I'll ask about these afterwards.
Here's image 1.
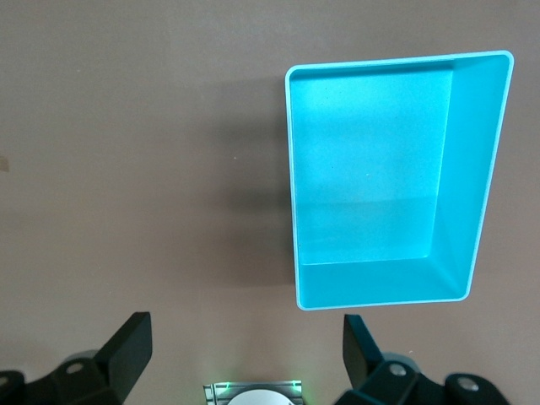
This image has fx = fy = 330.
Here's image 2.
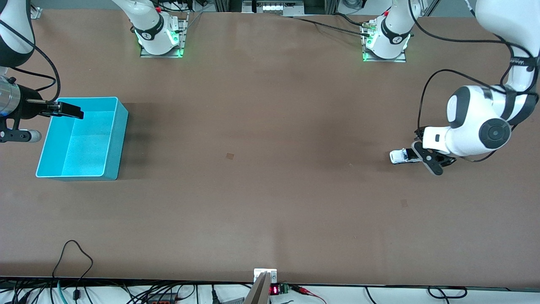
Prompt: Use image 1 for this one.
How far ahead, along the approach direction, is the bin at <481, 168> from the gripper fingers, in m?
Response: around 0.237 meters

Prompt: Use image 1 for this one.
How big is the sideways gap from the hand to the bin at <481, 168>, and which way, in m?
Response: right 0.267 meters

